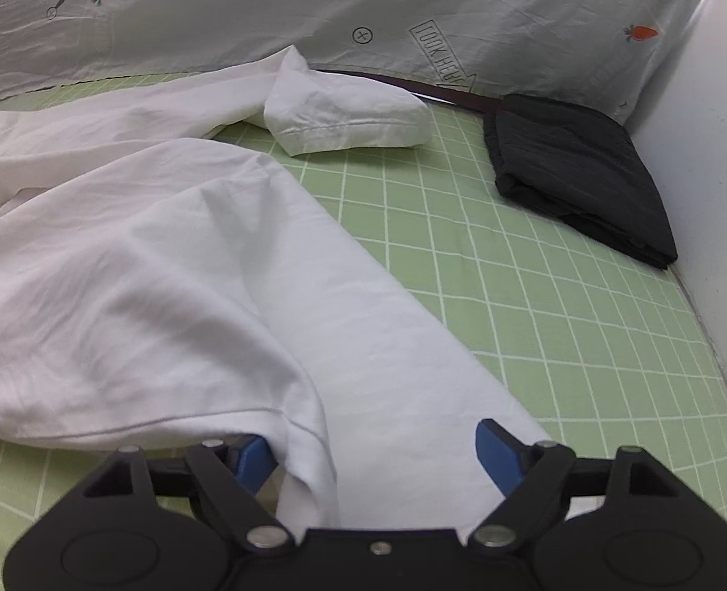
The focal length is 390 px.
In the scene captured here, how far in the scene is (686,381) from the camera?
0.911 feet

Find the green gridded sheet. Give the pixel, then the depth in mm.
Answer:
(558, 332), 278 mm

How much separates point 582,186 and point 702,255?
0.205 m

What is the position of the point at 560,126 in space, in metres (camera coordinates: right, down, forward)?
(0.275, -0.248, 0.470)

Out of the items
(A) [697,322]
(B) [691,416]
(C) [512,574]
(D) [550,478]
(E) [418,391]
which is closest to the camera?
(C) [512,574]

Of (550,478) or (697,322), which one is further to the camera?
(697,322)

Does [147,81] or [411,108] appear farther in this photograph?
[147,81]

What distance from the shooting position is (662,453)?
220mm

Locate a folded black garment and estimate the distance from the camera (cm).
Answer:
(579, 175), 39.1 cm

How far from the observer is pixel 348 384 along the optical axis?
215mm

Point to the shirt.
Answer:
(167, 280)

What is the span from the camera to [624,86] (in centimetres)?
46.0

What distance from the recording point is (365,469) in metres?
0.184

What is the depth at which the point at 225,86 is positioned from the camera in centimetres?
38.7

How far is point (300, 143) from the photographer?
0.351 meters

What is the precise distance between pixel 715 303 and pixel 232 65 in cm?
75.5

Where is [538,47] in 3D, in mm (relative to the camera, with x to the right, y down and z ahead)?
(248, -375, 447)

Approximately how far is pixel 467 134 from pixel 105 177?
44.4cm

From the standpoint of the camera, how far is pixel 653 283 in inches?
14.66

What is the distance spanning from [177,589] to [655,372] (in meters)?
0.377
